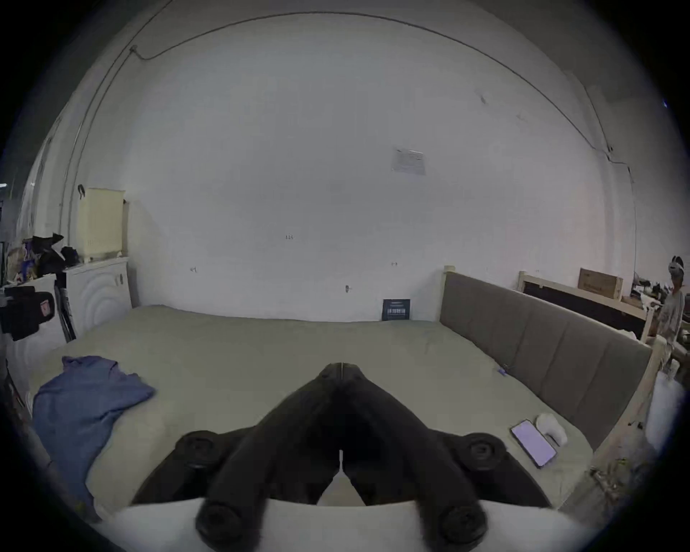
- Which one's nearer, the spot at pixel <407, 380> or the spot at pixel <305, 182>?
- the spot at pixel <407, 380>
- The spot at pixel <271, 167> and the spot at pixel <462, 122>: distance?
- approx. 133.3 centimetres
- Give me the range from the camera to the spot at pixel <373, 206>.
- approx. 109.7 centimetres
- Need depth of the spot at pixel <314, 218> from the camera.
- approx. 107.9 centimetres
